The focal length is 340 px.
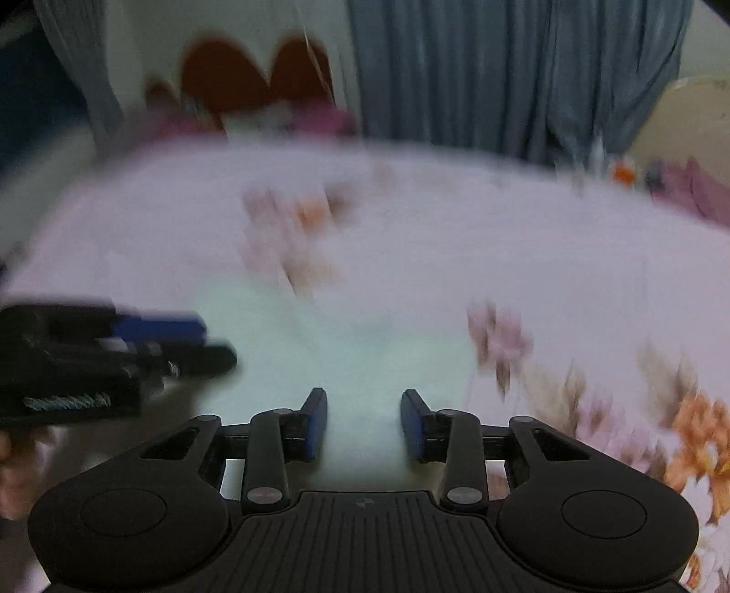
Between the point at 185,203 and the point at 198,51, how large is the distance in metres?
1.690

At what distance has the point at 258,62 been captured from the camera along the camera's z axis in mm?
1217

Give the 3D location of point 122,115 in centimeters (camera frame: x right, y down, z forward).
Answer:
(-133.2, -111.8, 129.2)

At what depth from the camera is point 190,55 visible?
1239 millimetres

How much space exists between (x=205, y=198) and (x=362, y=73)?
1226 millimetres

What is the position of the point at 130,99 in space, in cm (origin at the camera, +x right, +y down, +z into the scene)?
(-143.4, -134.6, 141.9)

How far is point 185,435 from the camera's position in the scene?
0.258 ft

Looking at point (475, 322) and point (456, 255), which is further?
point (456, 255)

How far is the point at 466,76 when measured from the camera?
1021mm

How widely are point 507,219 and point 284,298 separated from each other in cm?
18.1

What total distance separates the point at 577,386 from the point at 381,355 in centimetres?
11.1

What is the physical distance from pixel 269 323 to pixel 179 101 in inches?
71.24

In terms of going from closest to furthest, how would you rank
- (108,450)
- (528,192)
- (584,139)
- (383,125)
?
(108,450) → (528,192) → (584,139) → (383,125)

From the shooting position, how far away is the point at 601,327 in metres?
0.174

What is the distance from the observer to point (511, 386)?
0.526 feet

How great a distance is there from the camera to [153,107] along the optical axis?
4.129 feet

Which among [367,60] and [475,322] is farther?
[367,60]

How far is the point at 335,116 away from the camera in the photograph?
4.121 feet

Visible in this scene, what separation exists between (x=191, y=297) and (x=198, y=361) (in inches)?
3.31

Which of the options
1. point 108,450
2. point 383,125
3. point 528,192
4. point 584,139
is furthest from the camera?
point 383,125

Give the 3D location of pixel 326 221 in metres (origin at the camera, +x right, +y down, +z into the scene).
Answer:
(-0.027, -0.073, 0.259)

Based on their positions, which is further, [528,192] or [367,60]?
[367,60]

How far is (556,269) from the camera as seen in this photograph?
0.682ft
